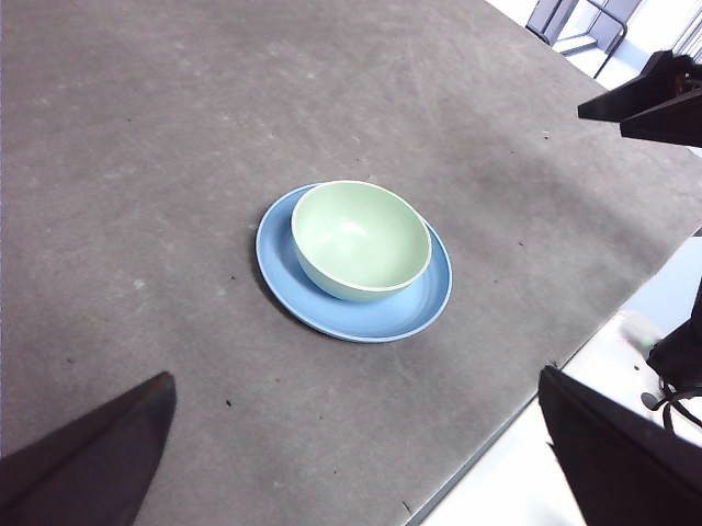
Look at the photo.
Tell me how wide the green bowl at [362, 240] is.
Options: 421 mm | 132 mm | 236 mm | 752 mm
132 mm
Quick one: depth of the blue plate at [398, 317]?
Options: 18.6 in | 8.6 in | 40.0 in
18.6 in
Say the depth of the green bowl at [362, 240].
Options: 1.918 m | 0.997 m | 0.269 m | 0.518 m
0.518 m
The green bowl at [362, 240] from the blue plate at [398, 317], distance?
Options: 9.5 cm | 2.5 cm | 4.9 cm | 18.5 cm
9.5 cm
